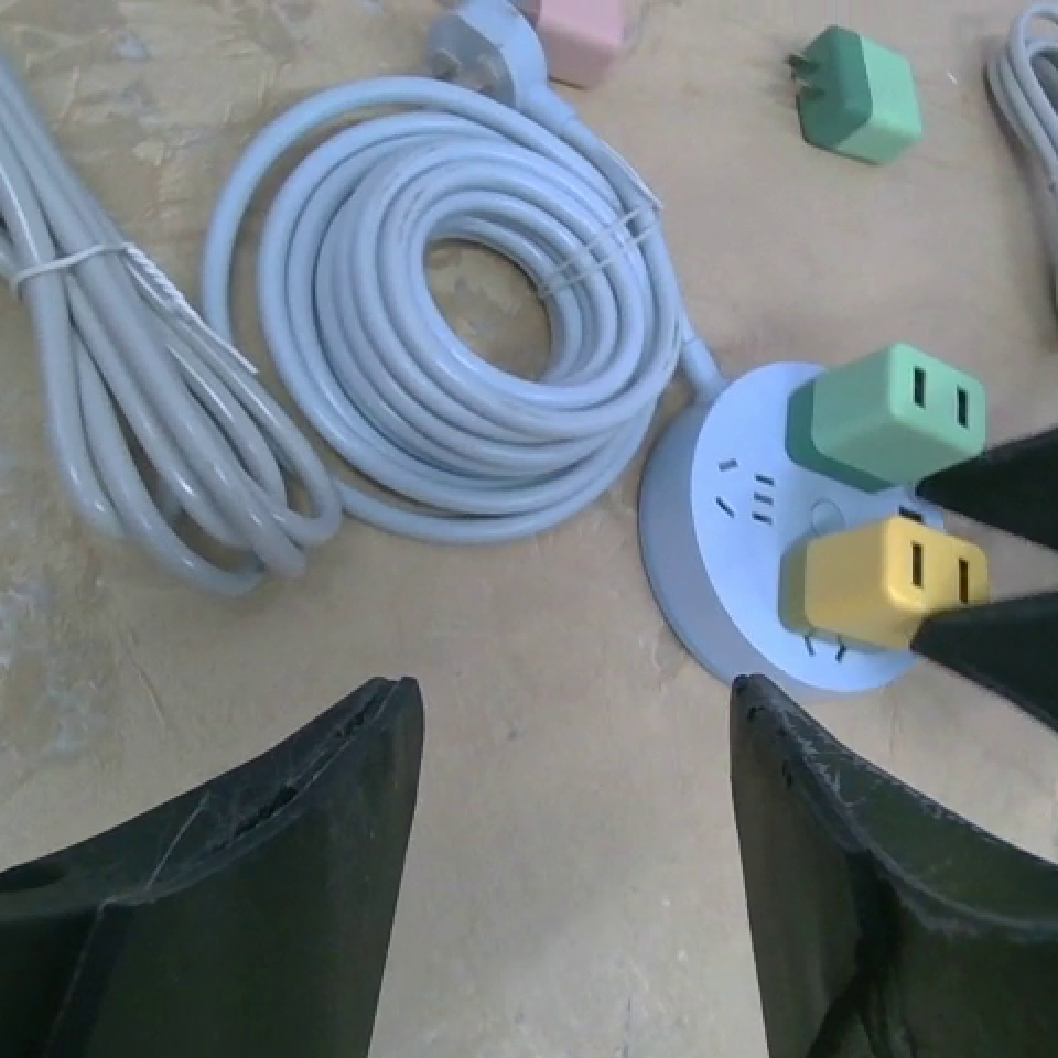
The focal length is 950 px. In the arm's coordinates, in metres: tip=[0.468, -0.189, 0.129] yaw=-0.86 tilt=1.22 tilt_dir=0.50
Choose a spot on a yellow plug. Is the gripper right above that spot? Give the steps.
Yellow plug: pixel (878, 574)
Where the gripper would land: (374, 763)
Error right in the picture ≈ 0.110 m
Error up in the picture ≈ 0.048 m
Picture right, in the arm's axes = (cos(yaw), sin(yaw)) = (cos(-0.86), sin(-0.86)) = (0.652, -0.758)
Picture up, in the arm's axes = (-sin(yaw), cos(yaw)) = (0.758, 0.652)
Move = error right · picture right + error up · picture up = 0.110 · (0.652, -0.758) + 0.048 · (0.758, 0.652) = (0.108, -0.052) m
New position = tip + move = (0.468, -0.189) + (0.108, -0.052) = (0.576, -0.241) m
Length of the move = √(0.108² + (-0.052)²) = 0.120 m
Lined up (within 0.02 m)? 0.120 ≥ 0.02, so no
